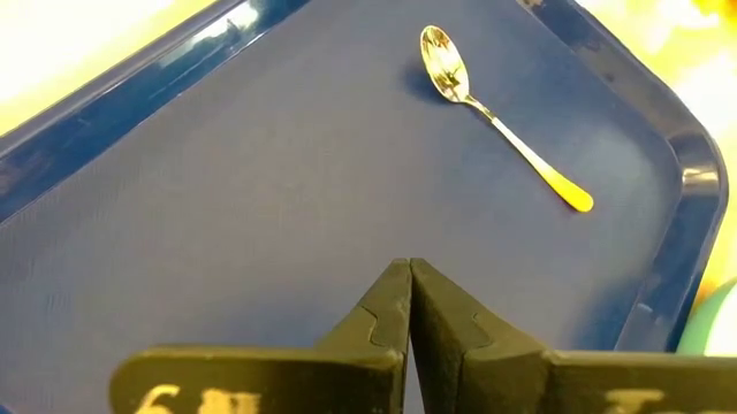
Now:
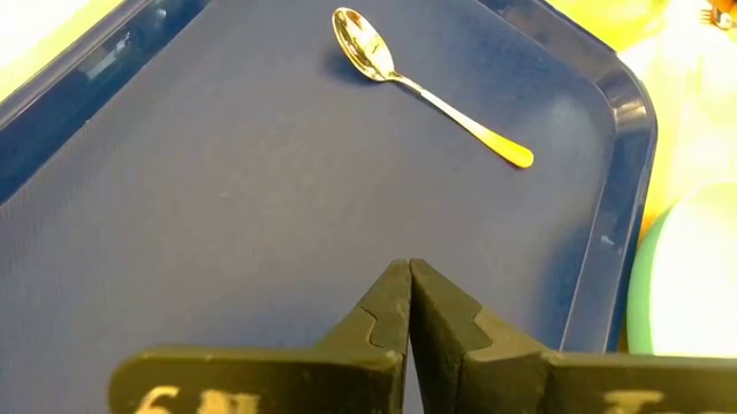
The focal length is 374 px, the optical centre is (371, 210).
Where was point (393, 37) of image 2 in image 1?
[474, 62]
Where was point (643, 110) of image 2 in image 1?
[715, 176]
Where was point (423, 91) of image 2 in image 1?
[493, 118]
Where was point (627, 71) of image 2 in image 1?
[704, 135]
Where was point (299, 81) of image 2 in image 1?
[377, 89]
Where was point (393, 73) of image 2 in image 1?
[468, 96]
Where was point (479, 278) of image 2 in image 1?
[519, 314]
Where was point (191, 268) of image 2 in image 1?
[249, 251]
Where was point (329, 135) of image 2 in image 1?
[397, 146]
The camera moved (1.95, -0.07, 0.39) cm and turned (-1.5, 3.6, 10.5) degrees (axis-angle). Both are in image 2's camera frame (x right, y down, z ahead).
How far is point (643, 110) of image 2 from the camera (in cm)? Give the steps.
In image 1: (715, 176)
Lens distortion: small
Without the rotation = (715, 176) rotated by (1.5, -3.6, -10.5) degrees = (664, 111)
Disparity in x = 664 - 643 = 21 px
Pixels from centre = 664 - 371 = 293 px
Depth = (focal length * move right - pixels from centre * move ahead) / disparity = (374 * 1.95 - 293 * 0.39) / 21 = (729.3 - 114.27) / 21 = 615.03 / 21 = 29.3 cm
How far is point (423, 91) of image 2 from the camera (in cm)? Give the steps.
In image 1: (493, 118)
Lens distortion: small
Without the rotation = (493, 118) rotated by (1.5, -3.6, -10.5) degrees = (449, 91)
Disparity in x = 449 - 423 = 26 px
Pixels from centre = 449 - 371 = 78 px
Depth = (focal length * move right - pixels from centre * move ahead) / disparity = (374 * 1.95 - 78 * 0.39) / 26 = (729.3 - 30.42) / 26 = 698.88 / 26 = 26.9 cm
